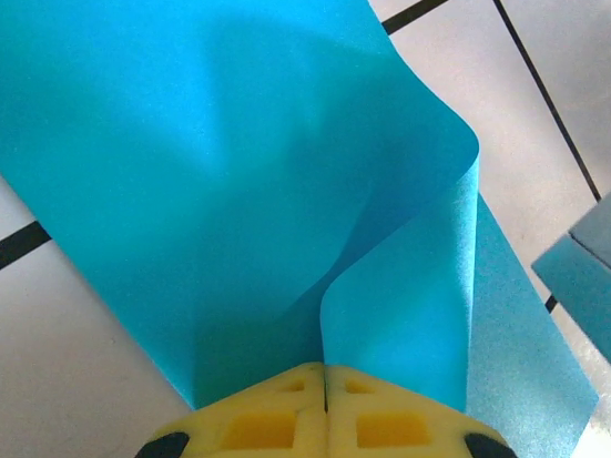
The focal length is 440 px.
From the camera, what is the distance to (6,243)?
0.237 ft

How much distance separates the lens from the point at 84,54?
0.08 m

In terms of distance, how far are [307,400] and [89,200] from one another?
0.05 metres

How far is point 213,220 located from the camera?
8.9cm

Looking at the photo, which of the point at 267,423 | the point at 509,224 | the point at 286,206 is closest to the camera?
the point at 267,423

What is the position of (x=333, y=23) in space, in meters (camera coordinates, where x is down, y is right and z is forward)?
(-0.052, 0.007, 0.111)

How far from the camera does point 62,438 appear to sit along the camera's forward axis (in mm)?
72

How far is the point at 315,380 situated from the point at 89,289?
44mm

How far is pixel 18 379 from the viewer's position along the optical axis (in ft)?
0.23

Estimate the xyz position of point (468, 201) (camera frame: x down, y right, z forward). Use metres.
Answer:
(-0.007, 0.043, 0.114)

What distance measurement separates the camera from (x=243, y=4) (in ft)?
0.32

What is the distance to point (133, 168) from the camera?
0.08 m

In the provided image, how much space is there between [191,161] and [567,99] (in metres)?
0.14

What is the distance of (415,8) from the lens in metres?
0.13

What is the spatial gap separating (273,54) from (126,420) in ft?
0.27

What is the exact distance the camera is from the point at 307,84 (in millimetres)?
105

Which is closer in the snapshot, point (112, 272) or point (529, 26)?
point (112, 272)

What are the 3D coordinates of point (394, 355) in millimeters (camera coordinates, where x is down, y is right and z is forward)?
(29, 21, 101)

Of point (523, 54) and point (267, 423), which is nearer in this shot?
point (267, 423)

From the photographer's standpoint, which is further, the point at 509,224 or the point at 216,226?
the point at 509,224

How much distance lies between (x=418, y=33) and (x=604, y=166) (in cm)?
10.0

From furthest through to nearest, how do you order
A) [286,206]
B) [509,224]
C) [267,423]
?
[509,224] > [286,206] > [267,423]
